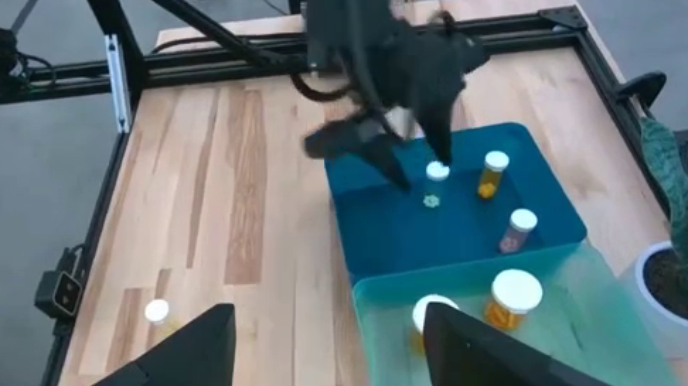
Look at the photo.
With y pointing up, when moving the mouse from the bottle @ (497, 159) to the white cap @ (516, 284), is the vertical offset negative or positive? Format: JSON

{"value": "negative"}

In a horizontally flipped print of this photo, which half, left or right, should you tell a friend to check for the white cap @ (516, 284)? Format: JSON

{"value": "left"}

